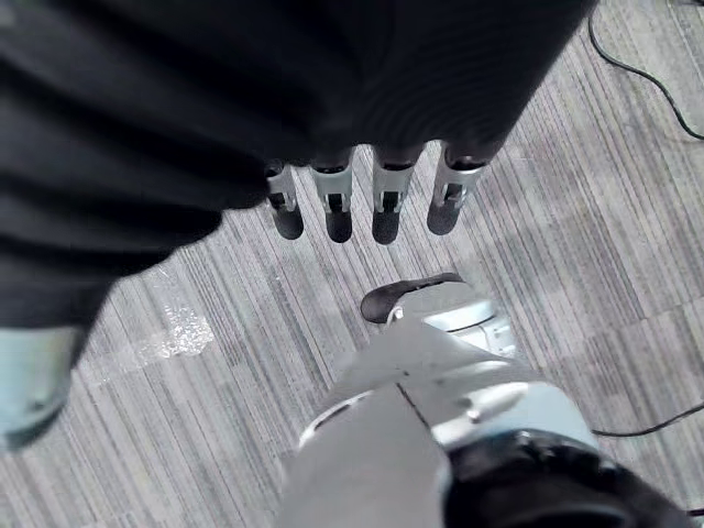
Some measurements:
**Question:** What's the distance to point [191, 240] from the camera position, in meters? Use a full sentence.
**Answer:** Relative to the camera, point [191, 240] sits at a depth of 0.094 m.

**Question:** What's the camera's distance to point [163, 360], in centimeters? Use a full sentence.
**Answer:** From the lens, point [163, 360] is about 72.4 cm away.

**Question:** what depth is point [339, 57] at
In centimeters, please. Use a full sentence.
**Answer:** From the lens, point [339, 57] is about 7.4 cm away.

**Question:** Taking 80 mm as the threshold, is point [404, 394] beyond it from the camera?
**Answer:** yes

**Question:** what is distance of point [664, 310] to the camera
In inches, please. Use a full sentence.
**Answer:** The estimated depth of point [664, 310] from the camera is 23.5 in.

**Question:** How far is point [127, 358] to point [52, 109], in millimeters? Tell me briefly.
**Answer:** Straight-line distance, point [127, 358] to point [52, 109]: 805 mm.

